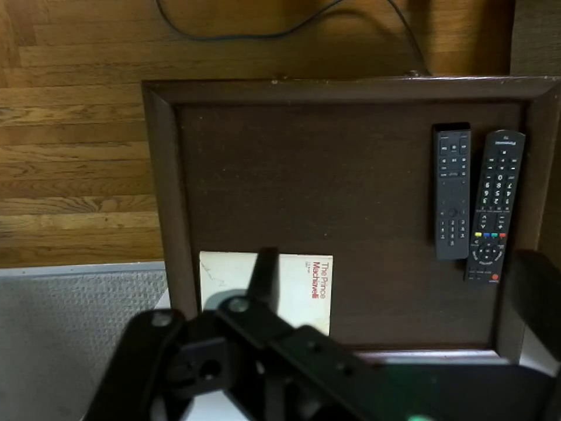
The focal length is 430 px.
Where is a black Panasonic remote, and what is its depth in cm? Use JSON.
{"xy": [497, 204], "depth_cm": 55.6}
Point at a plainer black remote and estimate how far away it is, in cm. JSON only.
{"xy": [452, 190], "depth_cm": 55.5}
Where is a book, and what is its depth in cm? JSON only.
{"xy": [301, 286], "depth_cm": 62.2}
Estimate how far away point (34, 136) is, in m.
1.23
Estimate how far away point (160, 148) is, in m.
0.54
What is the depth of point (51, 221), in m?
1.31
